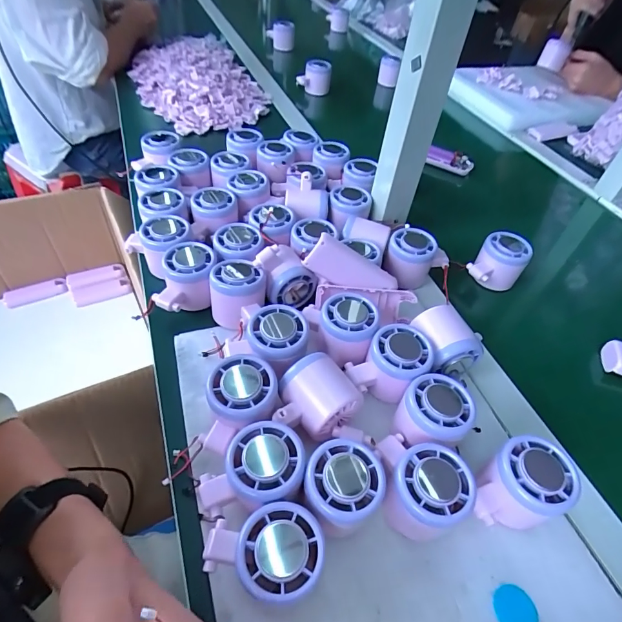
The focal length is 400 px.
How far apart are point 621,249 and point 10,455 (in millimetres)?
950

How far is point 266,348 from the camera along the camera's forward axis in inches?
13.40

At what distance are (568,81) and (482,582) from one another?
43.23 inches

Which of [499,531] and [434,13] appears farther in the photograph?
[434,13]

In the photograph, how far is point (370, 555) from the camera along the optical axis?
28.7cm

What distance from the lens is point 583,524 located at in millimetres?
308

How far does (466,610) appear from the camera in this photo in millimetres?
275

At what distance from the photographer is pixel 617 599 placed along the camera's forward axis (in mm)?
287

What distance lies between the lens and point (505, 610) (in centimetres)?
27.6

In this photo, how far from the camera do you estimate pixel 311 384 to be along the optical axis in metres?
0.327

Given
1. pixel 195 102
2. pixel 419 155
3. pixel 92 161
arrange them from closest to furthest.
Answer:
pixel 419 155
pixel 195 102
pixel 92 161

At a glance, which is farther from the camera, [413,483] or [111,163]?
[111,163]

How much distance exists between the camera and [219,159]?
55.6 cm

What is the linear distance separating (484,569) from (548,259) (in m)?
0.682

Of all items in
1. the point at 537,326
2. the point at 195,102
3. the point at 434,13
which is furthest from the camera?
the point at 537,326

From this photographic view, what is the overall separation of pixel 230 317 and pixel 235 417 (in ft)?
0.432

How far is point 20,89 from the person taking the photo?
0.914 meters

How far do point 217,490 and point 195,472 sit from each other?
5.4 cm

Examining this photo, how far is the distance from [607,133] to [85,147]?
1.150 meters

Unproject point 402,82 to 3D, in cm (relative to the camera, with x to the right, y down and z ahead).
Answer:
(9.5, -23.5, 41.0)

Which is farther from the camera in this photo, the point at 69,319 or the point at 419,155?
the point at 69,319

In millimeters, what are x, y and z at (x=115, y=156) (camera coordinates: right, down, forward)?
(-538, -426, 1099)

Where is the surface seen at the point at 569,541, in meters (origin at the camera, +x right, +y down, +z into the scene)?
(0.198, 0.176, 0.305)
